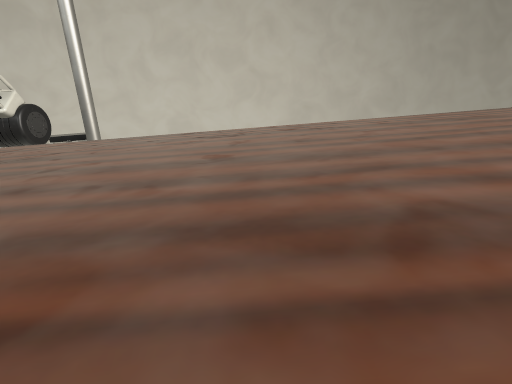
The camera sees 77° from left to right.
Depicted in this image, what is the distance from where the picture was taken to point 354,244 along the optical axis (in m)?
0.10

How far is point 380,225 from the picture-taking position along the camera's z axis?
10.7cm

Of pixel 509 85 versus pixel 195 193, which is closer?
pixel 195 193

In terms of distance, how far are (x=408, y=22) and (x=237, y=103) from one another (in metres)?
2.13

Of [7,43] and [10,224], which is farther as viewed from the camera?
[7,43]

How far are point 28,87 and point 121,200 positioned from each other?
4.42m

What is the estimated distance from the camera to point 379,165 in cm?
19.2

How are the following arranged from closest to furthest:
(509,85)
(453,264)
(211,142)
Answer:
(453,264), (211,142), (509,85)

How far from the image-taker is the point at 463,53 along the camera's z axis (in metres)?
3.76

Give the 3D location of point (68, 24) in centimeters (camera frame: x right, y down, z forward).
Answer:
(-67.4, -60.2, 115.9)

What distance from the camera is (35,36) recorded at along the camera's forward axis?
11.429 ft

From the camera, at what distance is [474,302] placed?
0.217 ft

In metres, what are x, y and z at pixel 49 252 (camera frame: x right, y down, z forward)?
(-0.068, 0.020, 0.106)

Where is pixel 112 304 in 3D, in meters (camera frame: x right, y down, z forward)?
(-0.033, 0.026, 0.075)

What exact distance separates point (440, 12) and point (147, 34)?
327.8 cm

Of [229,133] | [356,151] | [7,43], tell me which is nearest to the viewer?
[356,151]

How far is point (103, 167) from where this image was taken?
25.7cm

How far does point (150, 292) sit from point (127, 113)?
406.2 cm

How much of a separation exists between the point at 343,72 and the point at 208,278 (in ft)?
13.32

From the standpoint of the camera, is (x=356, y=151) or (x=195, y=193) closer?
(x=195, y=193)

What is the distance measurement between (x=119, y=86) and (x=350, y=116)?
271.5cm

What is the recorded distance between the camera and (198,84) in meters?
3.70

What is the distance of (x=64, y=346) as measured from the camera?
0.06 metres
